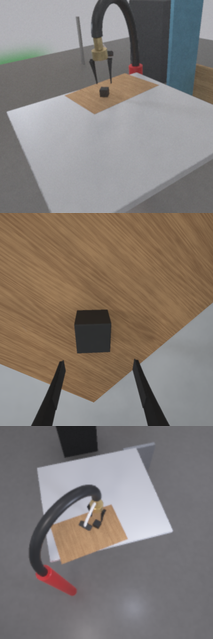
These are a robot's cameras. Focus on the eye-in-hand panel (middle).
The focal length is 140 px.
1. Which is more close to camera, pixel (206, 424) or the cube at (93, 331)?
cube at (93, 331)
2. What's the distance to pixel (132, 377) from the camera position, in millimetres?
260
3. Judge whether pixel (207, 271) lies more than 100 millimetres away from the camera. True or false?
true
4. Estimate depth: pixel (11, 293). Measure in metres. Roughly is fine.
0.17
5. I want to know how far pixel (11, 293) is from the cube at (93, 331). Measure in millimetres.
110
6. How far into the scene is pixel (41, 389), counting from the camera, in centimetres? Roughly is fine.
25
